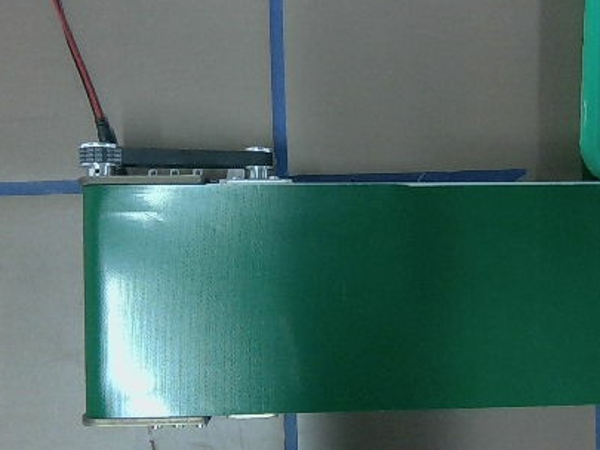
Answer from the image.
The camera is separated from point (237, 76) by 0.523 metres.
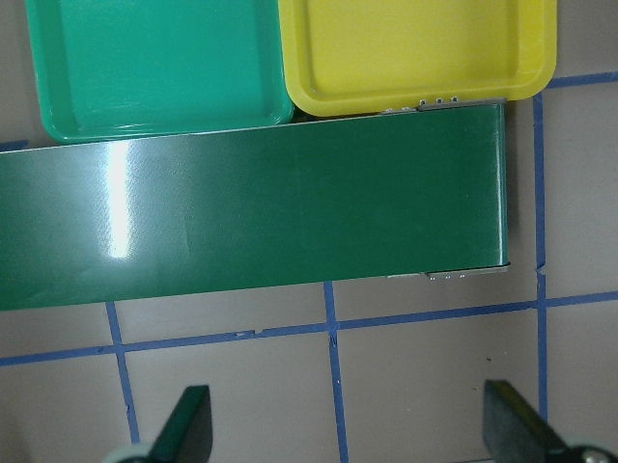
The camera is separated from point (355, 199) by 0.418 metres.
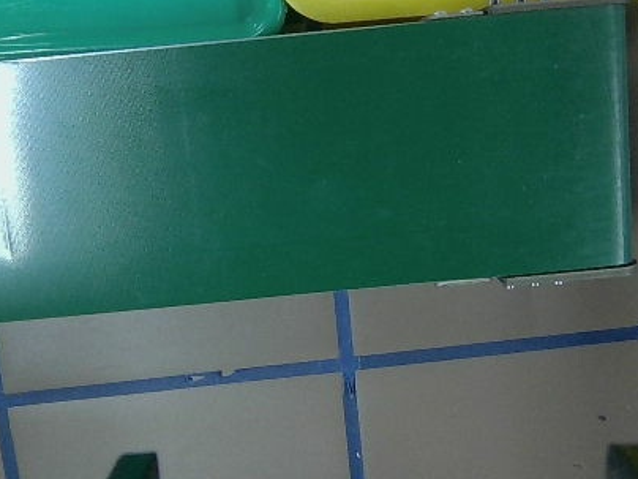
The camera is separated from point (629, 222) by 0.431 metres.
